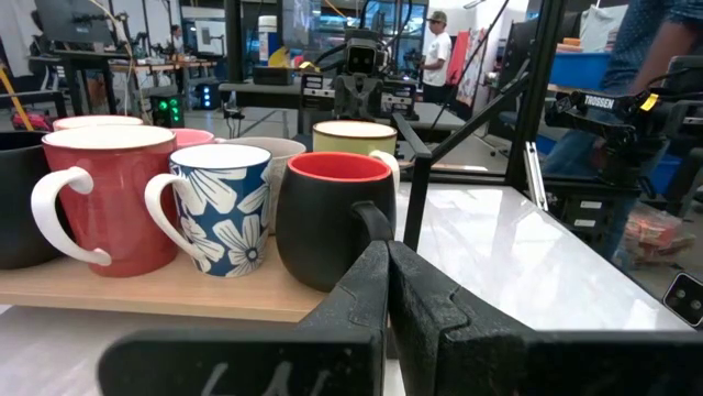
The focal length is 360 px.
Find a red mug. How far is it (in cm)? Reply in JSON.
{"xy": [105, 158], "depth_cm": 27.3}
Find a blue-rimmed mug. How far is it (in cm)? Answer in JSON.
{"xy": [218, 177], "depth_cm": 28.2}
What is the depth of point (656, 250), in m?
1.667
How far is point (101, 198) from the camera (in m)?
0.283
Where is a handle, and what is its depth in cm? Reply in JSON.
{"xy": [74, 176], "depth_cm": 26.2}
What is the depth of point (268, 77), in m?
1.201
